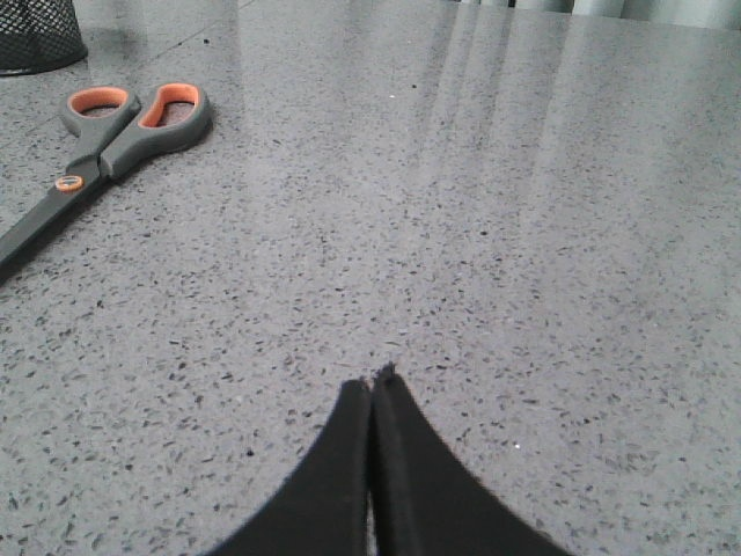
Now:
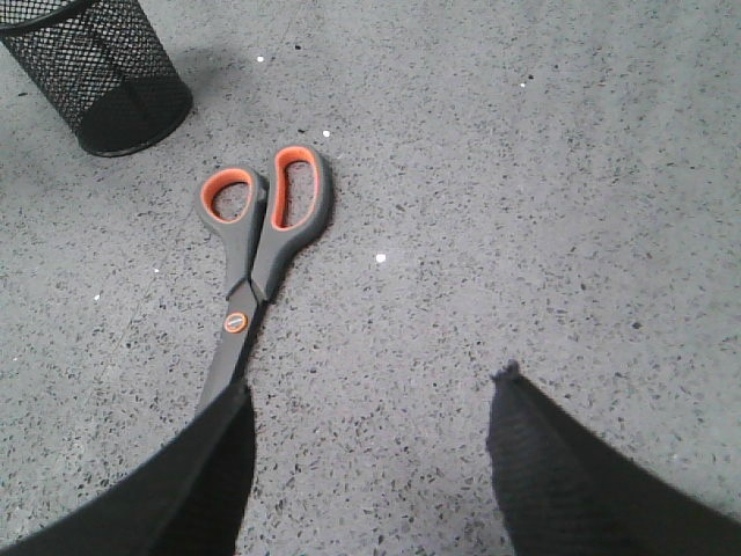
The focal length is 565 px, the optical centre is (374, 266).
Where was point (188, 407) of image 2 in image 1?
out of view
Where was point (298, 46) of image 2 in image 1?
[206, 41]
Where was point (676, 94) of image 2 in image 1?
[532, 111]
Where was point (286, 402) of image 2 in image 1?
[106, 255]
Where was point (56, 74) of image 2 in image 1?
out of view
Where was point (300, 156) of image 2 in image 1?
[185, 94]
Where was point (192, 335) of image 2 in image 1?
[14, 198]
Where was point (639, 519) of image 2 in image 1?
on the gripper
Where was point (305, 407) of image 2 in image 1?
[127, 260]
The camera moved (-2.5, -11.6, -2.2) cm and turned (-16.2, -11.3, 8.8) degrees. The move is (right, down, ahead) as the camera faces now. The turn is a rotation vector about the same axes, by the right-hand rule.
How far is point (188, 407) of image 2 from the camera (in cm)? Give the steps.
Same point in image 1: out of view, so can't triangulate
Depth ≈ 25.9 cm
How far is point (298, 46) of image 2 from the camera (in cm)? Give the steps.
Same point in image 1: (206, 41)
Lens distortion: small
With the camera's turn undone = (206, 41) rotated by (16.2, 11.3, -8.8) degrees = (256, -131)
Parallax in y = -131 - 46 = -177 px
Pixels from centre = -131 - 266 = -397 px
Depth = (focal length · move down - pixels from centre · move ahead) / parallax = (565 · (-11.6) - (-397) · (-2.2)) / (-177) = (-6554 - 873.4) / (-177) = -7427.4 / (-177) = 42.0 cm
